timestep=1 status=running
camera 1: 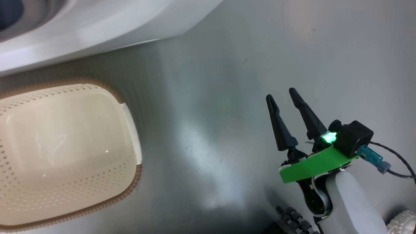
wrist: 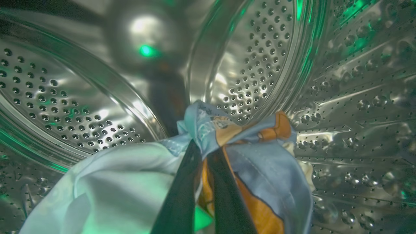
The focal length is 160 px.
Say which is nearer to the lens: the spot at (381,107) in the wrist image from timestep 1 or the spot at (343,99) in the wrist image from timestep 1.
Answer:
spot at (381,107) in the wrist image from timestep 1
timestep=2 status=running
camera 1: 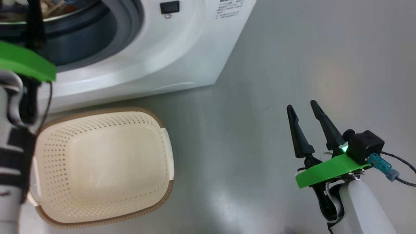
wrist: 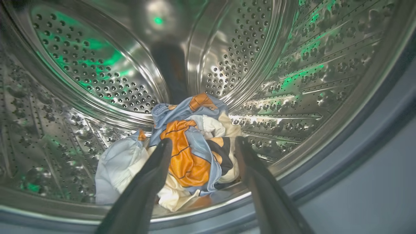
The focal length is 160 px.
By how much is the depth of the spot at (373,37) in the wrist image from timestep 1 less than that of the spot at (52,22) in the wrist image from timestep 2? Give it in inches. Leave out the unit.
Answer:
3.7
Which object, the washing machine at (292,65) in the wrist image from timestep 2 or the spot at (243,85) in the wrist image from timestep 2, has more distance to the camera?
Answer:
spot at (243,85) in the wrist image from timestep 2
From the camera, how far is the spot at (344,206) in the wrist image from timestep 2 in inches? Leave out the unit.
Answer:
4.4
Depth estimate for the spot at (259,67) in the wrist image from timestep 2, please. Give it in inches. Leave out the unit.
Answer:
15.8
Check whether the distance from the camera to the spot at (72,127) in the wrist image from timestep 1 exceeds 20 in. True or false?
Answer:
false
